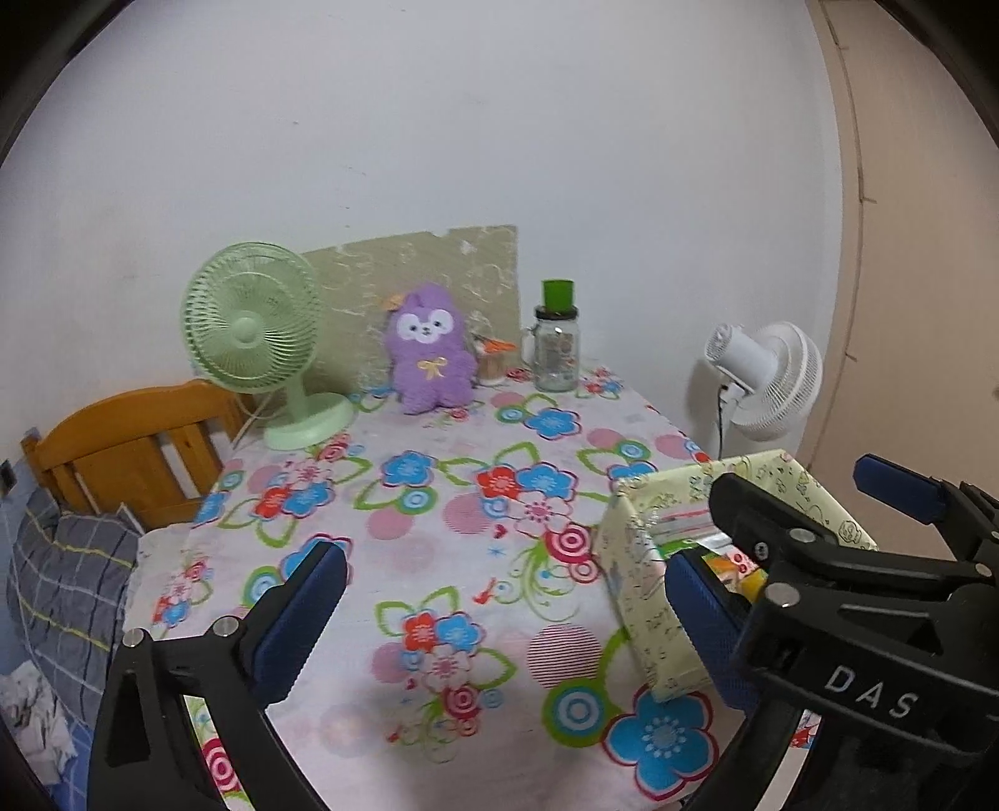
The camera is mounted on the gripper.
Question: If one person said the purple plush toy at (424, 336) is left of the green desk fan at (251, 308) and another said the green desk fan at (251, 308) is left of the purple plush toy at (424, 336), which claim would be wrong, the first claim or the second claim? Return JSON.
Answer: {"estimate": "the first claim"}

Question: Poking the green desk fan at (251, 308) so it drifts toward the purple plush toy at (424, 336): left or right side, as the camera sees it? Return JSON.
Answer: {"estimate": "left"}

